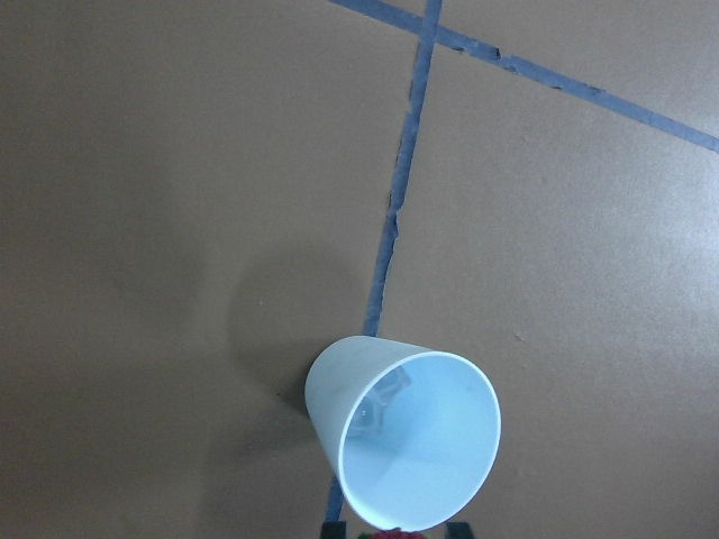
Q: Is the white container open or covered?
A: Open
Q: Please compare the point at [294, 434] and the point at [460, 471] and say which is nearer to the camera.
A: point at [460, 471]
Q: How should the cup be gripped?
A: Gently, by its rim or sides
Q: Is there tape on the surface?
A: Yes, there are strips of tape on it.
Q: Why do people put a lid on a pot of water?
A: A lid keeps heat in, so the water boils sooner.
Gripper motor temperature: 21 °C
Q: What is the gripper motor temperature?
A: 21 °C
